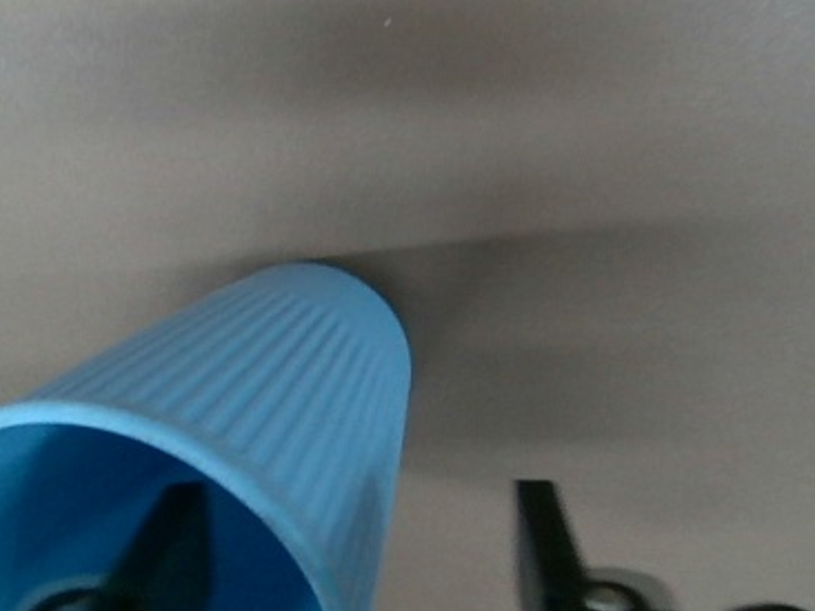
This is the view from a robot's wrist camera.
claw alignment to the blue cup	Left by 1.6 centimeters and up by 2.8 centimeters
